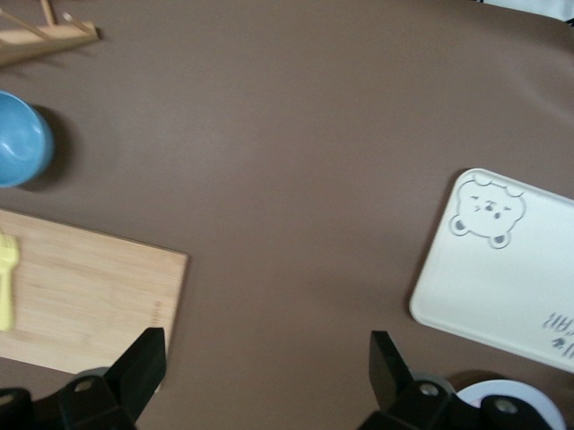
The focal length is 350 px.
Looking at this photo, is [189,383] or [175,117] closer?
[175,117]

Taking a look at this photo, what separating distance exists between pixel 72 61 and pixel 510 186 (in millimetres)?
723

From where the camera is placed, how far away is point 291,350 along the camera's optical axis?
0.578 metres

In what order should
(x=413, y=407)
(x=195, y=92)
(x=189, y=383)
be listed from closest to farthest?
(x=413, y=407)
(x=195, y=92)
(x=189, y=383)

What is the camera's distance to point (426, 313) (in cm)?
57.0

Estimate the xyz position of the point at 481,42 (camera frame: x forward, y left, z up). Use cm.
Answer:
(54.0, -30.0, 27.7)

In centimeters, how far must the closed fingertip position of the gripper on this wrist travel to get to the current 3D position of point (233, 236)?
40.7

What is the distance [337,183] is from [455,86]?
0.240m

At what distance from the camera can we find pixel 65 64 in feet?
1.759

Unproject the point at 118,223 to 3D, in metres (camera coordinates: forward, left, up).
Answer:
(0.557, 0.275, -0.007)

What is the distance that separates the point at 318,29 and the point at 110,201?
0.426m

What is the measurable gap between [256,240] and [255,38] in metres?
0.317

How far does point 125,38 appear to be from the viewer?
53.3cm

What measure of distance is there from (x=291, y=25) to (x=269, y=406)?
62.0cm

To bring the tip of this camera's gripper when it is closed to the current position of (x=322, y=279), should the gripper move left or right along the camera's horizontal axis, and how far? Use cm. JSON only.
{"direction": "right", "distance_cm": 6.4}

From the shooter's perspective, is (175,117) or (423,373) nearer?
(175,117)

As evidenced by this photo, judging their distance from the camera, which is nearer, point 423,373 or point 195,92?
point 195,92

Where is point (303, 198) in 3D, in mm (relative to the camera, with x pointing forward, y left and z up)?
(558, -22, 33)

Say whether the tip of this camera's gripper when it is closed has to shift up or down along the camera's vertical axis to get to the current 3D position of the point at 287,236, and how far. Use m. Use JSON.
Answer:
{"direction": "up", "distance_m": 0.033}

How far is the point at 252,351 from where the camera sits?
577 mm

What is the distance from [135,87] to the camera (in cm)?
54.0

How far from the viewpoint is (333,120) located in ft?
1.798

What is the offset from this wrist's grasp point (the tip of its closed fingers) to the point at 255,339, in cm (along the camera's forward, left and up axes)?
(41.2, 4.7, -13.9)

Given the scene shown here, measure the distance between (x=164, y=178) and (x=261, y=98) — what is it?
20.0 cm

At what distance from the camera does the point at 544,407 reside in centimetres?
56.0

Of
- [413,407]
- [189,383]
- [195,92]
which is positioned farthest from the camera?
[189,383]

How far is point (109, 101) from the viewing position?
1.776 ft
